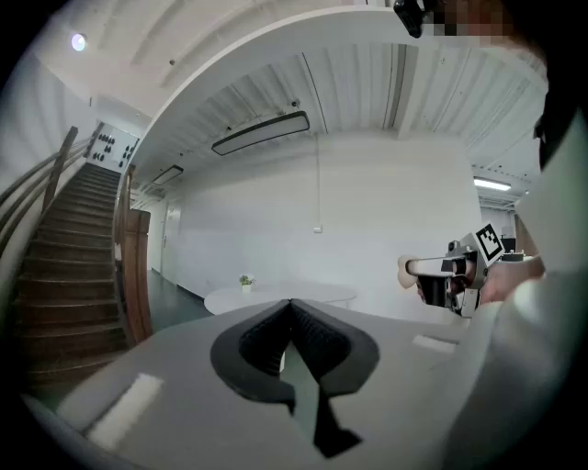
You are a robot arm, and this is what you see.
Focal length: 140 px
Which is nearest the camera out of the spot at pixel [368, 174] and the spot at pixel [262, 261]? the spot at pixel [368, 174]
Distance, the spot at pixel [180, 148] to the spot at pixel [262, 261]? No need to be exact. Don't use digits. two hundred thirty-three centimetres
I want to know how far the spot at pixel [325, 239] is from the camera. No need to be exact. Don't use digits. one hundred forty-eight centimetres
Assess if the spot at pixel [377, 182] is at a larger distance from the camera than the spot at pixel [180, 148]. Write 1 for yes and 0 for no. 0
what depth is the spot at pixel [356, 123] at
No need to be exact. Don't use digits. one hundred thirty-seven centimetres
